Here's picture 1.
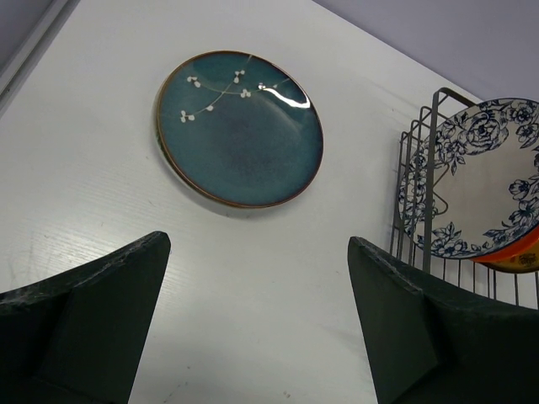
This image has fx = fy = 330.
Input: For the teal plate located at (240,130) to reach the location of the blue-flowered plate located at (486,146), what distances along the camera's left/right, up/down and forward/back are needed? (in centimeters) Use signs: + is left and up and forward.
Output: -31, -2, -2
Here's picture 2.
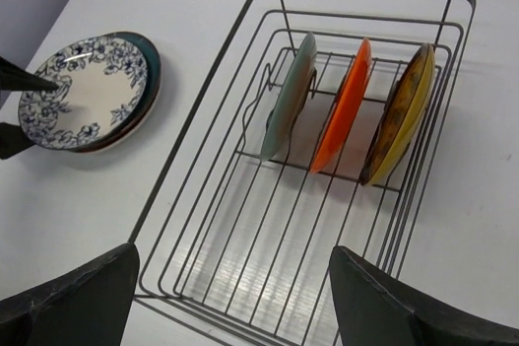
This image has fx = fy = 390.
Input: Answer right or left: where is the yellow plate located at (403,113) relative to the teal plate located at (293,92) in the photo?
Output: right
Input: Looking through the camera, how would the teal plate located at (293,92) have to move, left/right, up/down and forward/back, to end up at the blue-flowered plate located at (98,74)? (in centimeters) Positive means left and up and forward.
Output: 28, 10, 23
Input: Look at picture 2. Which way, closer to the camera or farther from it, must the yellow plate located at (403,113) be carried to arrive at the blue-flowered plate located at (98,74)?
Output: farther
